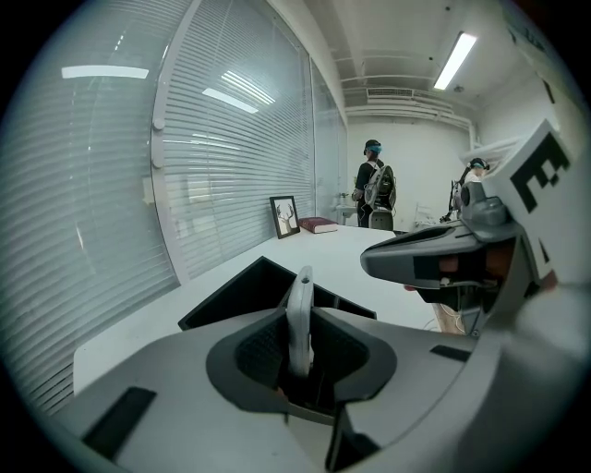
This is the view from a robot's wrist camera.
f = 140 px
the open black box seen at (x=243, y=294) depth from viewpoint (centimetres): 16
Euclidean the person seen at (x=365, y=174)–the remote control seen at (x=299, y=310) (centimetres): 158
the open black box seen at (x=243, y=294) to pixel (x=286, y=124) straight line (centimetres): 91
